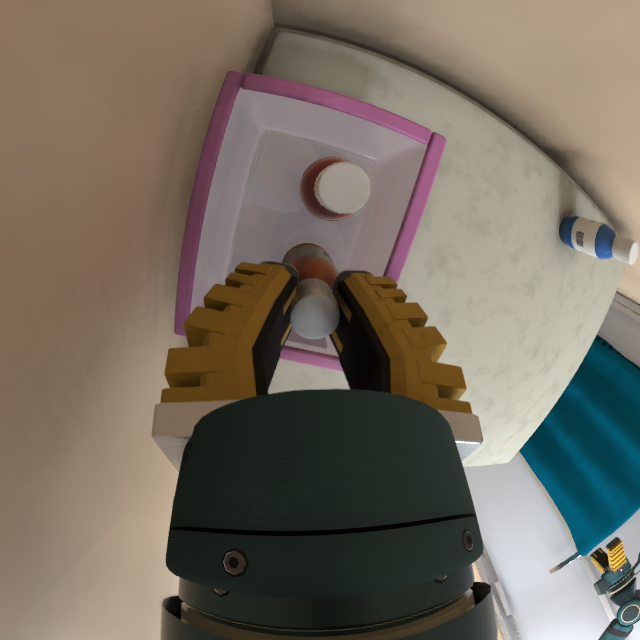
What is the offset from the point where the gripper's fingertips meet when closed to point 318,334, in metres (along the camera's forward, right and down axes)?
(-0.004, 0.002, 0.010)

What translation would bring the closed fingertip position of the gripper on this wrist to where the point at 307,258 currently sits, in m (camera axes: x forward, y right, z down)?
(0.016, -0.003, -0.026)

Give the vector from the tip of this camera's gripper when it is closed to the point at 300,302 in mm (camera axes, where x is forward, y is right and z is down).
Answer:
(-11, -5, -3)

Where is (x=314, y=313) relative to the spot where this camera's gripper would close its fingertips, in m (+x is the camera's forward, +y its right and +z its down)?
(-0.008, 0.001, 0.001)

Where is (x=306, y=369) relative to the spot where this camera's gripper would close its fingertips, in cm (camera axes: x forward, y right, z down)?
(11.8, -0.9, 4.5)

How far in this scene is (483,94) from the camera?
152 millimetres

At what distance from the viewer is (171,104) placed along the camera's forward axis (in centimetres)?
7.9

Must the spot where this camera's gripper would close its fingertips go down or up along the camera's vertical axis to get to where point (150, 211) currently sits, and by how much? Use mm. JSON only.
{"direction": "up", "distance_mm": 43}

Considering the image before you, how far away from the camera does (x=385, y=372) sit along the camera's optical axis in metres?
0.078

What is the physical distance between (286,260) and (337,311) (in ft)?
0.178

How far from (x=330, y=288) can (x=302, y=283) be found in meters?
0.013

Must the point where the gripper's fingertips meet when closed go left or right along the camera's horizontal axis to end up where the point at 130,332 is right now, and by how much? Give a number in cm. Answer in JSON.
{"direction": "left", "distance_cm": 8.4}

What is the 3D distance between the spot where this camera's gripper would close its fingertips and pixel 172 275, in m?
0.094

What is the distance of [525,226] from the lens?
0.194 m

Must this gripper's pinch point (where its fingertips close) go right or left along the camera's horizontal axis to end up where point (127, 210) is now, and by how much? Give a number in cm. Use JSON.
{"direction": "left", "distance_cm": 6.8}

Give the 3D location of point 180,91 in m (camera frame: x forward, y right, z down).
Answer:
(0.080, -0.058, -0.094)

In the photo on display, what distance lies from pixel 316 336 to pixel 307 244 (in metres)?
0.072

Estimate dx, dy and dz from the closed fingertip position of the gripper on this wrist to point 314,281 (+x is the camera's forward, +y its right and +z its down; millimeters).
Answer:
(2, 0, -13)

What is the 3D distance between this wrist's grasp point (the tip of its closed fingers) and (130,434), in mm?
119

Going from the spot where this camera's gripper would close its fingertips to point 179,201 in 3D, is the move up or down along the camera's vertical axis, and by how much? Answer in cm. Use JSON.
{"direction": "up", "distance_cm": 5.9}
